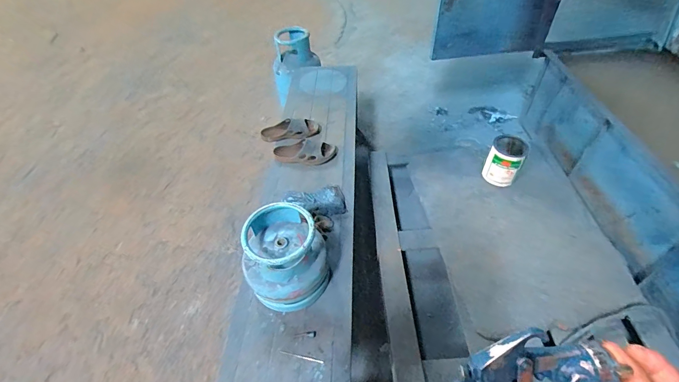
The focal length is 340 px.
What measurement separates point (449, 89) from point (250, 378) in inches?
82.05

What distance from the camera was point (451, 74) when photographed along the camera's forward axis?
2.273 meters

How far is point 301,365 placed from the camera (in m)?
0.942

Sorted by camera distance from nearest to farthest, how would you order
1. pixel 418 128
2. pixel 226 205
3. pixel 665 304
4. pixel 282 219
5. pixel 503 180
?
pixel 282 219, pixel 665 304, pixel 503 180, pixel 226 205, pixel 418 128

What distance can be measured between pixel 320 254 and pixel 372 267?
65.2cm

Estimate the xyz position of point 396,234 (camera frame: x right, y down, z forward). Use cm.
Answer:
(26.6, 20.5, 157.9)

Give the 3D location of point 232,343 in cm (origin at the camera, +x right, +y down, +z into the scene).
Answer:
(-32.1, 45.7, 101.1)

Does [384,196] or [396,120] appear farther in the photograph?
[396,120]

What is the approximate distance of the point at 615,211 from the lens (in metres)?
1.468

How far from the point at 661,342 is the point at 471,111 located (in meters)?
1.511

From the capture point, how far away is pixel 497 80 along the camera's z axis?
2152mm

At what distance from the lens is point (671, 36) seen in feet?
5.438

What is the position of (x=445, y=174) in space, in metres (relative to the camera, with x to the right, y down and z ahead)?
(0.562, -0.085, 1.786)

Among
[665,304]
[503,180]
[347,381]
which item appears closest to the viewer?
[347,381]

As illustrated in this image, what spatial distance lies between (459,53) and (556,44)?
703 mm

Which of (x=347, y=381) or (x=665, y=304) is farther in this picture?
(x=665, y=304)

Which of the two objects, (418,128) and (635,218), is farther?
(418,128)

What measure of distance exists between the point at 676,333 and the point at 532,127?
3.973 ft

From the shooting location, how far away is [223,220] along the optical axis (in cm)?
187.5

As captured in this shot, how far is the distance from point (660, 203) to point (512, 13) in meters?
1.071

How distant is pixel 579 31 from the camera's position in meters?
1.911

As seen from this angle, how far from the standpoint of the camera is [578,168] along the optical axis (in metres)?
1.648

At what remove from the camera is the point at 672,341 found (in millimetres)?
1234
